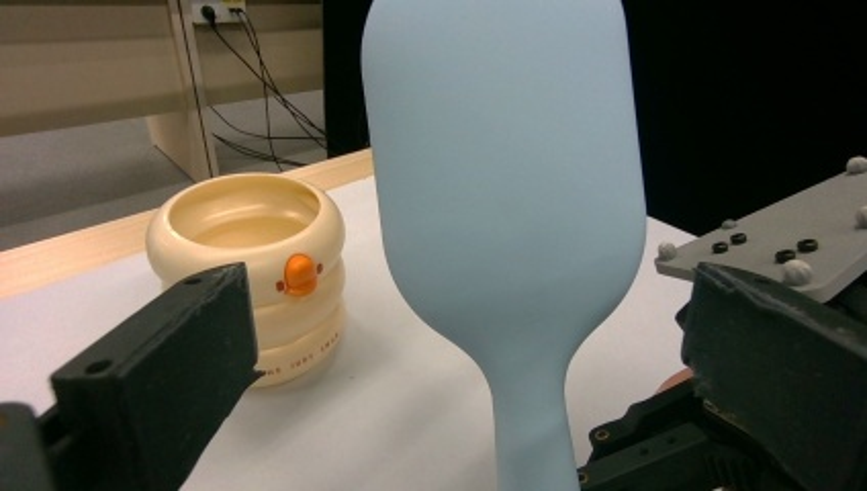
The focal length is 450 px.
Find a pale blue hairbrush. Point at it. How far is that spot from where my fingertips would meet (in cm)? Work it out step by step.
Where the fingertips would meet: at (471, 274), depth: about 11.4 cm
Pale blue hairbrush: at (506, 205), depth: about 10.9 cm
Ahead = object depth - fingertip depth = 10.9 - 11.4 = -0.5 cm
Right of the fingertips: about 0.8 cm
Down from the fingertips: about -1.7 cm
Straight-line distance = sqrt(ahead^2 + right^2 + down^2) = sqrt((-0.5)^2 + 0.8^2 + (-1.7)^2) = 1.9 cm
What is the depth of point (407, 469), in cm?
23.8
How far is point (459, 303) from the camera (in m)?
0.116
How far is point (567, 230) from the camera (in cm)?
11.0
